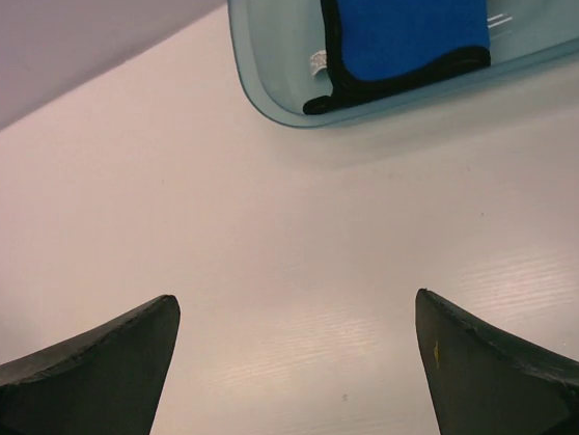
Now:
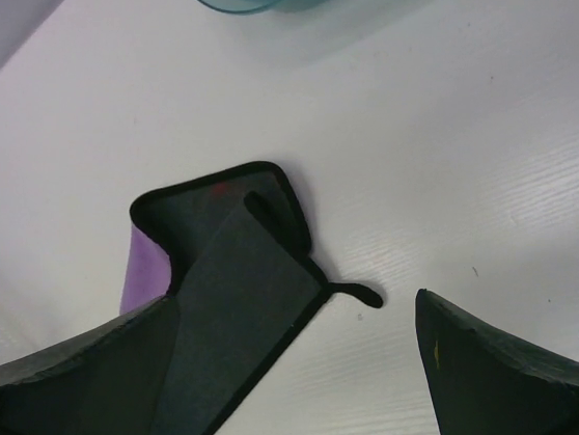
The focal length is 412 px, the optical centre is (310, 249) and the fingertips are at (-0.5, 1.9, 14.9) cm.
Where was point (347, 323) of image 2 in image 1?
[332, 401]
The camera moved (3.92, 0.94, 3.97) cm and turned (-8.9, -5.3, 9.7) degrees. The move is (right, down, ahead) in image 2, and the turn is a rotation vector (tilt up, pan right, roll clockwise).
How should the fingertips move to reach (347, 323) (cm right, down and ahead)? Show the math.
Match in image 1: (332, 401)
Lens distortion: small
Corrected for the turn = (332, 401) rotated by (8.9, 5.3, -9.7) degrees = (388, 325)
Shift in x = 388 - 347 = 41 px
Pixels from centre = 388 - 310 = 78 px
Depth = (focal length * move right - pixels from centre * move ahead) / shift = (412 * 3.92 - 78 * 3.97) / 41 = (1615.04 - 309.66) / 41 = 1305.38 / 41 = 31.8 cm
Right of the camera = (x - centre x) * depth / focal length = (347 - 310) * 31.8 / 412 = 2.9 cm
Down from the camera = (y - centre y) * depth / focal length = (323 - 249) * 31.8 / 412 = 5.7 cm
From the fingertips = (right, down, depth) - fingertips = (2.9, 5.7, 31.8) - (-0.5, 1.9, 14.9) = (3.4, 3.8, 16.9) cm
If I closed now, would that point be between the fingertips? no
